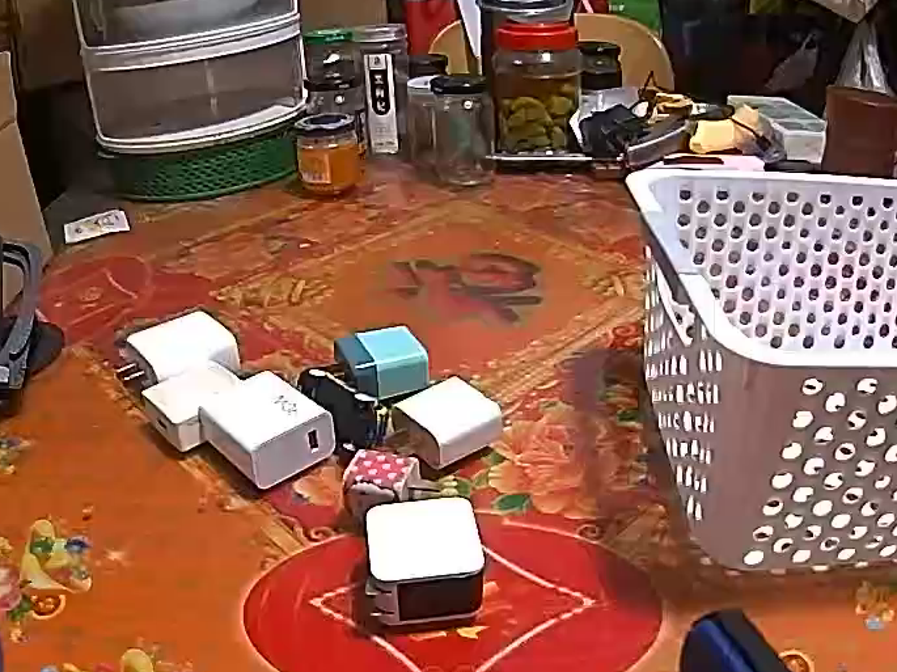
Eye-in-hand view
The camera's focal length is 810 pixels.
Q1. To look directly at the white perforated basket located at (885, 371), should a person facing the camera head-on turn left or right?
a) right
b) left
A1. b

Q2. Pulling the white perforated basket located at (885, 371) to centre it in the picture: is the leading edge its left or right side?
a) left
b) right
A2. a

